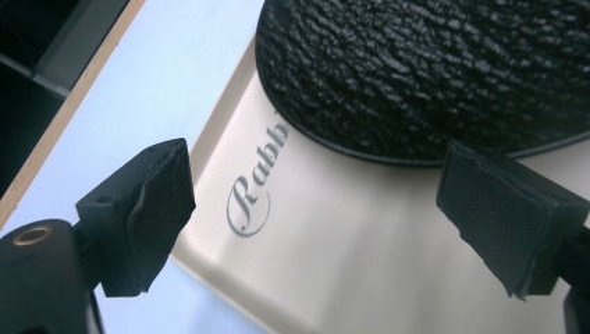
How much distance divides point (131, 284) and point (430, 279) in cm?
10.6

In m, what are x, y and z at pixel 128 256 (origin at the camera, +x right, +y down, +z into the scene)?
(-0.037, 0.020, 0.067)

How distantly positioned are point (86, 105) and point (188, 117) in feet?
0.568

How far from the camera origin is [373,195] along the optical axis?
0.469ft

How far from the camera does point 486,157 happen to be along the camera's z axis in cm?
8.1

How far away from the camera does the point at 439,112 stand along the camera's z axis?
127 mm

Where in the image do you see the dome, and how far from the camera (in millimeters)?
(433, 71), 139 millimeters

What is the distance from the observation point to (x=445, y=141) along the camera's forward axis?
0.118 m

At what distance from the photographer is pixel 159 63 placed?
0.290 meters

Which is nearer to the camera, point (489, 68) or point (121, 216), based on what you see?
point (121, 216)

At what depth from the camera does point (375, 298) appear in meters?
0.126

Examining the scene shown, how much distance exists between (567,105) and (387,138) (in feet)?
0.202

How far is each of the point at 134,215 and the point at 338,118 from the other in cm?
10.0

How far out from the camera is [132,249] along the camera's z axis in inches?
2.66

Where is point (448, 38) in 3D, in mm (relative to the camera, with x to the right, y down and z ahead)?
(74, -62, 144)

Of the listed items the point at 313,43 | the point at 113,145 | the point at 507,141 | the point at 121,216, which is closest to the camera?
the point at 121,216

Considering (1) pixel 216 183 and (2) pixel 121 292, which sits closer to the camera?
(2) pixel 121 292

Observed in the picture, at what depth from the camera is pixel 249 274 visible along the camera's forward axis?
6.11 inches
